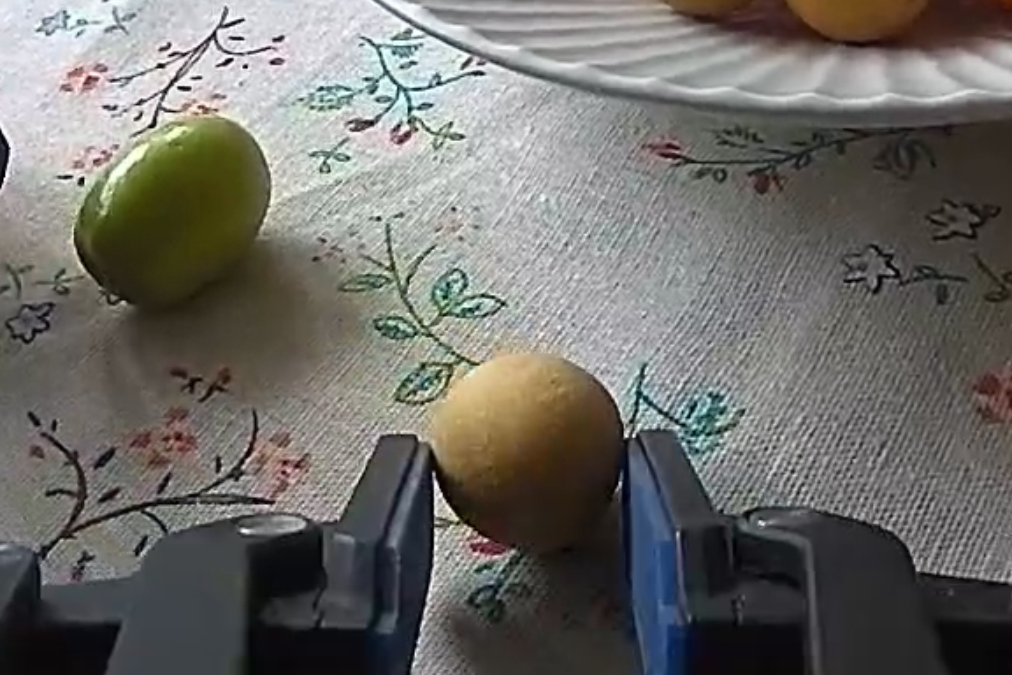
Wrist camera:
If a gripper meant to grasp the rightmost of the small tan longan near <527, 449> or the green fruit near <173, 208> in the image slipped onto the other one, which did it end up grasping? the green fruit
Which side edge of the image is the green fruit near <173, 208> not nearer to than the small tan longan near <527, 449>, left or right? right
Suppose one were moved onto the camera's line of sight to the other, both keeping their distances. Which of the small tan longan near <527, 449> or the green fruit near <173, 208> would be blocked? the green fruit
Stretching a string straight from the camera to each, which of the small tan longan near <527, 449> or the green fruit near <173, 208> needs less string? the small tan longan
